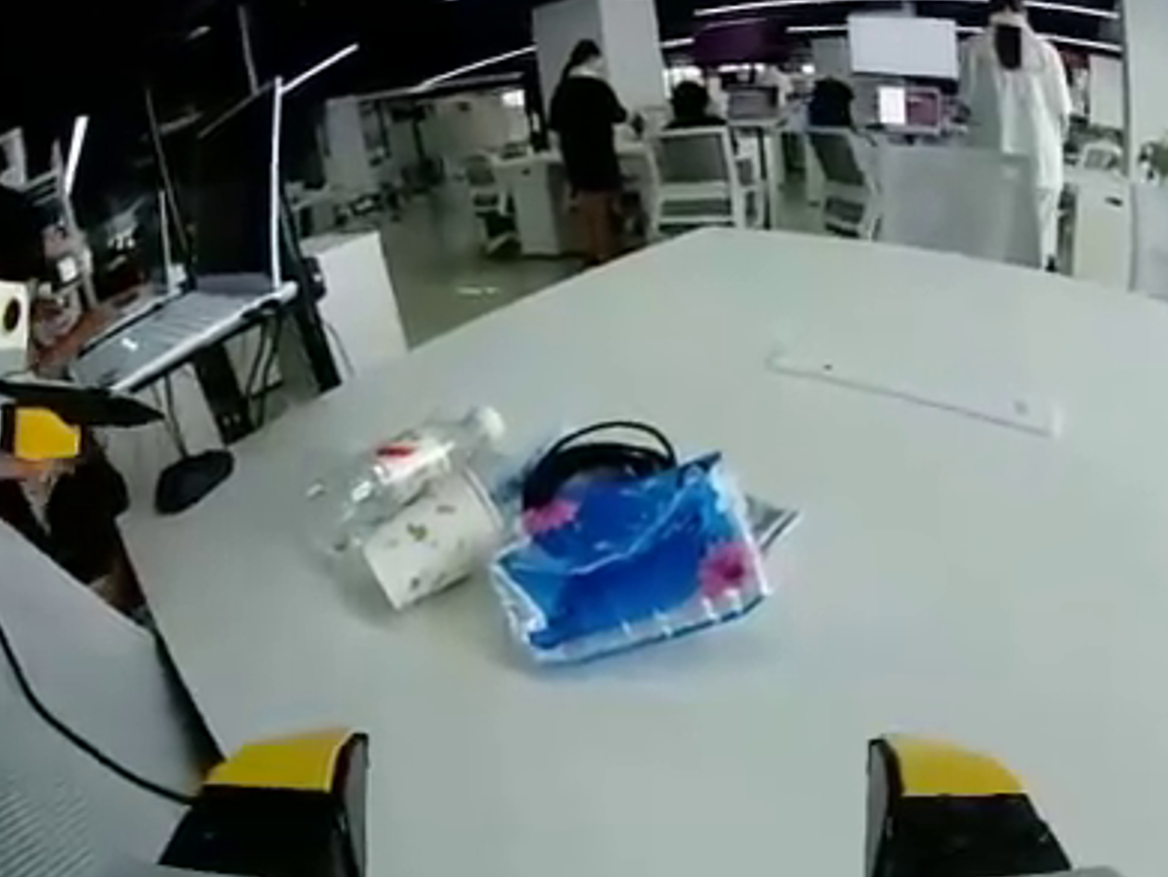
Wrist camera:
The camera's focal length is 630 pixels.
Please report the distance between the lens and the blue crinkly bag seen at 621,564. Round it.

0.33 m

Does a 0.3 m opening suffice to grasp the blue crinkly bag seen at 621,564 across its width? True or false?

true

